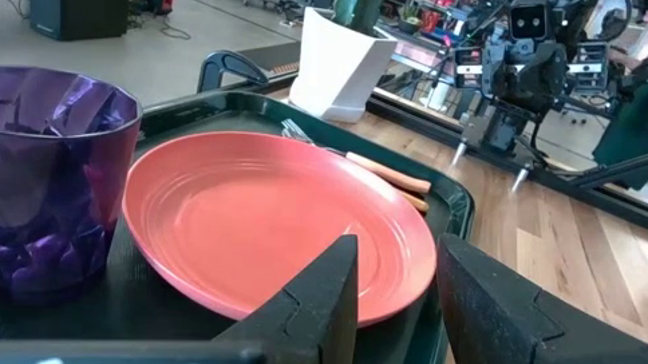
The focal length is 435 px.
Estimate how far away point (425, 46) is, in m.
1.708
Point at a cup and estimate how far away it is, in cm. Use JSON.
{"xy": [31, 177], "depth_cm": 19.9}
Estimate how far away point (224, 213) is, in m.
0.365
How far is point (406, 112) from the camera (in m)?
0.773
